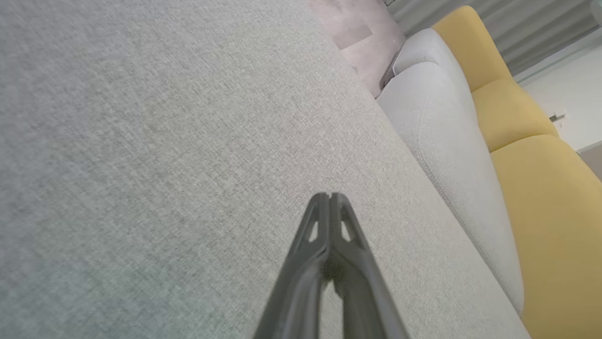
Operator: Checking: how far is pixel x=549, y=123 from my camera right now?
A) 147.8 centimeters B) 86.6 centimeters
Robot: A
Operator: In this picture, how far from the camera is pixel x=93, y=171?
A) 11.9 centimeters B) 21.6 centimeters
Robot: A
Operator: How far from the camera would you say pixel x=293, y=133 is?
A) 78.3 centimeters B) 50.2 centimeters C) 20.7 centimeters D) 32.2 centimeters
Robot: C
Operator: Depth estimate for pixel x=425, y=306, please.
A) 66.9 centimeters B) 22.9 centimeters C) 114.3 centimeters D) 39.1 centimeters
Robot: B
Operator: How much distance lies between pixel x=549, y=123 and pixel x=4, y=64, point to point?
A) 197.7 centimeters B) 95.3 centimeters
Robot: A
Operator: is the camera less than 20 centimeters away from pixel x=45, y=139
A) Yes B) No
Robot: A
